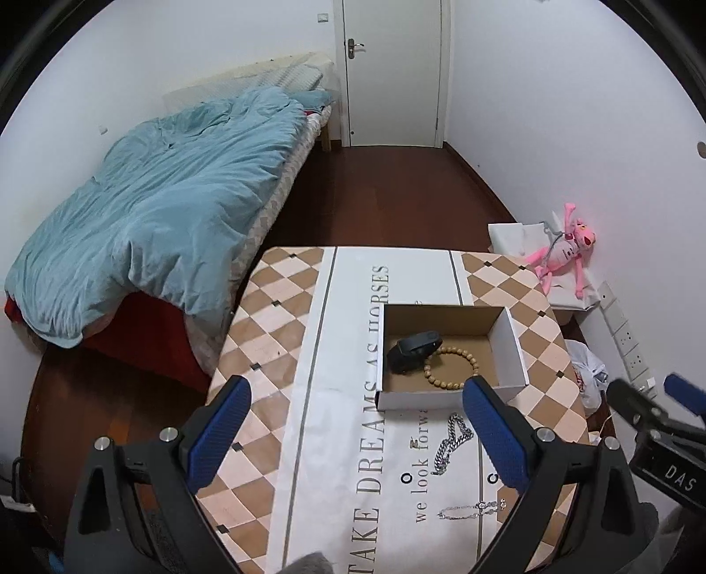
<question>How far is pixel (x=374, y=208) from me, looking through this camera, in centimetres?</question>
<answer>Approximately 146.5 cm.</answer>
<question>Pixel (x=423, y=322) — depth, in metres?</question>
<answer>Close to 0.372 m.</answer>
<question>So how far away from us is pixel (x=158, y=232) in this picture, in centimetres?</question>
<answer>Approximately 36.7 cm.</answer>
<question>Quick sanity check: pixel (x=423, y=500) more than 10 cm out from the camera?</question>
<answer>Yep.</answer>
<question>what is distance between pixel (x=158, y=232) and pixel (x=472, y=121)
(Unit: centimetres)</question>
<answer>About 201.1 cm.</answer>
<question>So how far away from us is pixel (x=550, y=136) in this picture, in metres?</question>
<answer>Estimated at 0.778 m.</answer>
